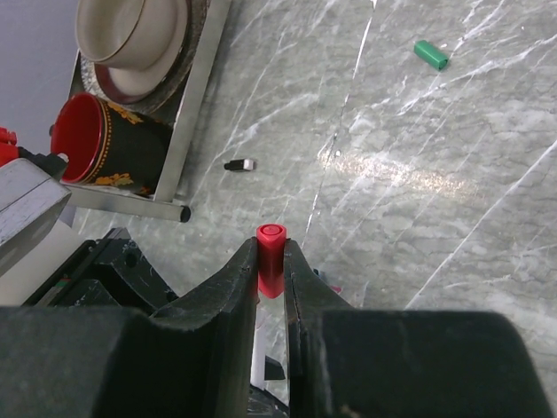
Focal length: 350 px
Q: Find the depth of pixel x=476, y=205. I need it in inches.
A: 10.5 inches
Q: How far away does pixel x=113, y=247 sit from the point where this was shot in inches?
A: 7.1 inches
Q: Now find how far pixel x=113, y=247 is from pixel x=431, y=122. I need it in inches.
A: 10.3 inches
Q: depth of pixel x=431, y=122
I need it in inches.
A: 11.6 inches
